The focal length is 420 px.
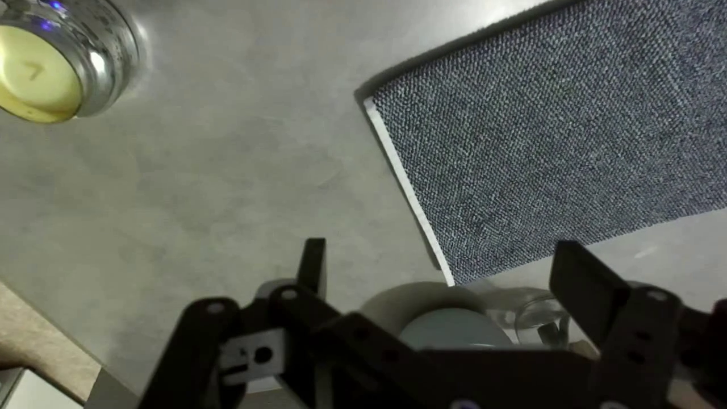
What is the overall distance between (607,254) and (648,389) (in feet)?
1.43

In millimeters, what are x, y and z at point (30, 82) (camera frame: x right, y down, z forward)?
(-190, -71, 237)

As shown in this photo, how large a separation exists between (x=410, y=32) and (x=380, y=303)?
31.2 cm

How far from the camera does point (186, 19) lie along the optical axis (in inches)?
10.60

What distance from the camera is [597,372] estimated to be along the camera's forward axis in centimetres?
7.8

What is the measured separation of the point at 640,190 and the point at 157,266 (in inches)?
18.11

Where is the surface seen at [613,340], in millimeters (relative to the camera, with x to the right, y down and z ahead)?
(54, 29, 90)

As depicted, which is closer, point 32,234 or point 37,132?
point 37,132

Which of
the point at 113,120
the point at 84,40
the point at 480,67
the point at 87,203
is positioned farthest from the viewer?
the point at 87,203

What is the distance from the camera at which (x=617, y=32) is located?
0.28m

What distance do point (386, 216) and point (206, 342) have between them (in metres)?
0.30

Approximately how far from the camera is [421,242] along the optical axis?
1.394ft

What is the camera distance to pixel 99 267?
0.41 m

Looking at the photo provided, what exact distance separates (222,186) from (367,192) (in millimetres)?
125

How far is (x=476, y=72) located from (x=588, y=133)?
0.11 m

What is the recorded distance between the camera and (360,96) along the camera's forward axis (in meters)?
0.31

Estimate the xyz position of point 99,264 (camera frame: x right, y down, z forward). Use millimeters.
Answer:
(-262, 57, 409)

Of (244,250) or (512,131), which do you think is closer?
(512,131)

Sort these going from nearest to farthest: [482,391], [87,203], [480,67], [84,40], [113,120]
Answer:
[482,391]
[84,40]
[480,67]
[113,120]
[87,203]

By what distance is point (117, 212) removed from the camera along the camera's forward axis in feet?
1.21

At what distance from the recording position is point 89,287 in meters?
0.43

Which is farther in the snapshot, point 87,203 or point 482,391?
point 87,203

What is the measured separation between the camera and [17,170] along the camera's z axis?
33.5 centimetres
